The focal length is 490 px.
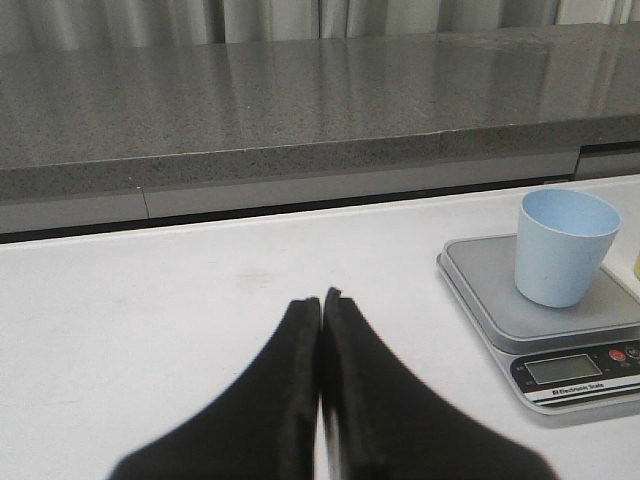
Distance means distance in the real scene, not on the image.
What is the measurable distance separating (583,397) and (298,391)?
0.365 meters

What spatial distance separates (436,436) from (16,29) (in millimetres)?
1245

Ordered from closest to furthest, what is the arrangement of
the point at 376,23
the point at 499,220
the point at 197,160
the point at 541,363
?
the point at 541,363, the point at 197,160, the point at 499,220, the point at 376,23

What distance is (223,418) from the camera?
0.070 metres

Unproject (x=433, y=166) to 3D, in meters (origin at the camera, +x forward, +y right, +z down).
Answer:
(0.651, 0.150, -0.068)

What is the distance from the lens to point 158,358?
429 mm

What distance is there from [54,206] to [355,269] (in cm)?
36.1

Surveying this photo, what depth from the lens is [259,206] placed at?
63.3 centimetres

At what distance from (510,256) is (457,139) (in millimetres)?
194

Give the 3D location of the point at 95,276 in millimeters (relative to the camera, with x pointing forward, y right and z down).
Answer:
(531, -242, 63)

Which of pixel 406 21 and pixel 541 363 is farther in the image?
pixel 406 21

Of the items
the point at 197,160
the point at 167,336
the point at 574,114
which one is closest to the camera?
the point at 167,336

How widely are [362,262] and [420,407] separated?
0.473 meters

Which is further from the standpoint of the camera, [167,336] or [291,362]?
[167,336]

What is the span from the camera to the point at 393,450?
0.061 meters

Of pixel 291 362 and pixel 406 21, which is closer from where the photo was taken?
pixel 291 362

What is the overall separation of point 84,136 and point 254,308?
333 mm

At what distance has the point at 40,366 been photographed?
1.392ft

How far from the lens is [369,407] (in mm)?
72

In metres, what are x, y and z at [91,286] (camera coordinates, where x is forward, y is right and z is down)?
(0.516, -0.239, 0.072)

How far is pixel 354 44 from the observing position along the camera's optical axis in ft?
3.528

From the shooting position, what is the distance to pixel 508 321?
414 mm

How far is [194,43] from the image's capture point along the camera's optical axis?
111.3 centimetres
